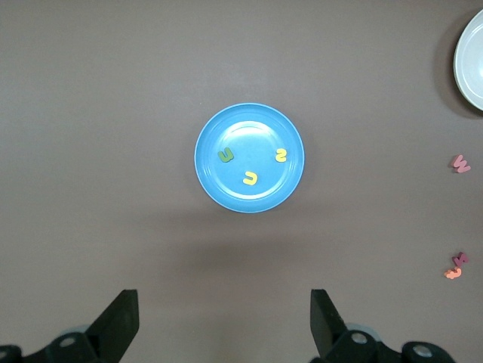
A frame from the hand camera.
> From this photo, how wide is the blue plate located at (x=249, y=150)?
Roughly 0.196 m
